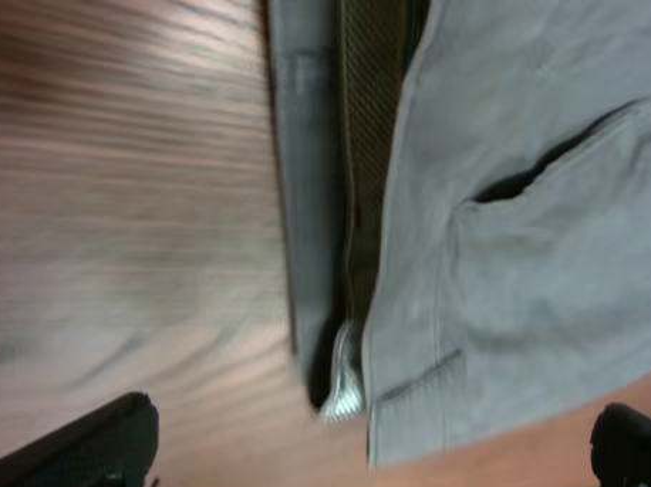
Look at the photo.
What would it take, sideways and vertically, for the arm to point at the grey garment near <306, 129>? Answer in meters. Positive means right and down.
(-0.023, -0.043)

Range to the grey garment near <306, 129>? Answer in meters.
0.151

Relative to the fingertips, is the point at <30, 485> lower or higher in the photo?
lower

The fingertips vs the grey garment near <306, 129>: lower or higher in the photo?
lower

